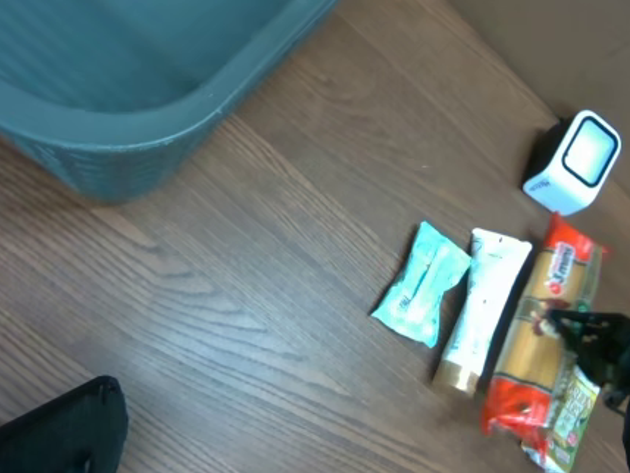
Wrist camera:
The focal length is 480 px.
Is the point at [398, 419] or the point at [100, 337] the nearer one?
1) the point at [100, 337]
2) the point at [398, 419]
1)
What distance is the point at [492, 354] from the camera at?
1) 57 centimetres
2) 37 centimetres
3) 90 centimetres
1)
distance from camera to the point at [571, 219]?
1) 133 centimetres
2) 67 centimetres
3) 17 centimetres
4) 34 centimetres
2)
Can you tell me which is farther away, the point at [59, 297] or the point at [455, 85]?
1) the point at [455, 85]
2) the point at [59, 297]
1)
